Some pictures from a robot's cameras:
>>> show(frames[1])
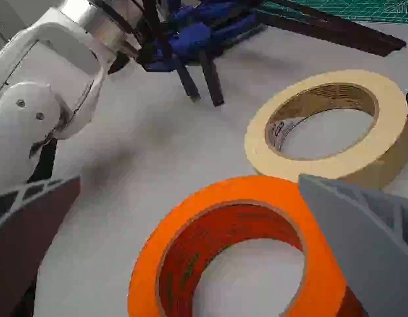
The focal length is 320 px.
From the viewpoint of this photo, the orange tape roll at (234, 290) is 19.7 cm away.
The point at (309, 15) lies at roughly 39.5 cm from the camera.
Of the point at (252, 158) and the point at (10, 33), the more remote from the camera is the point at (10, 33).
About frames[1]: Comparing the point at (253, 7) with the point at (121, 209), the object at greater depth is the point at (253, 7).
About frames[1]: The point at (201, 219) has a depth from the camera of 20.1 cm.
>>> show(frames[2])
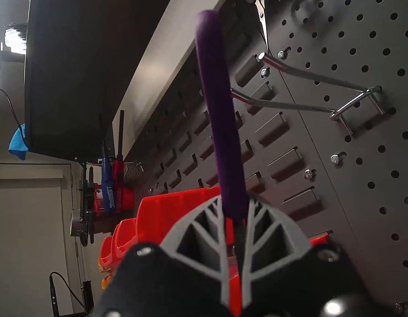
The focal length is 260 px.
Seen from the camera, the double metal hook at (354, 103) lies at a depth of 22.0 cm.
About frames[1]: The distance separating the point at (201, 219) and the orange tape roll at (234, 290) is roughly 4.5 cm.
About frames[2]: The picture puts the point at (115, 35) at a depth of 64.1 cm.
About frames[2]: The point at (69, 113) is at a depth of 88.1 cm.
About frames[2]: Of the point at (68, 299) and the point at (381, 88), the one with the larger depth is the point at (68, 299).
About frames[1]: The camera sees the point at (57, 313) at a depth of 25.2 cm.
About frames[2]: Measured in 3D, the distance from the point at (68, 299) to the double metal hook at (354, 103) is 259.7 cm.
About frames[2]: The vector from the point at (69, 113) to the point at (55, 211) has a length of 186.3 cm.
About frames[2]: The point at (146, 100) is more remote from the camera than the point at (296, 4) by 75.5 cm.
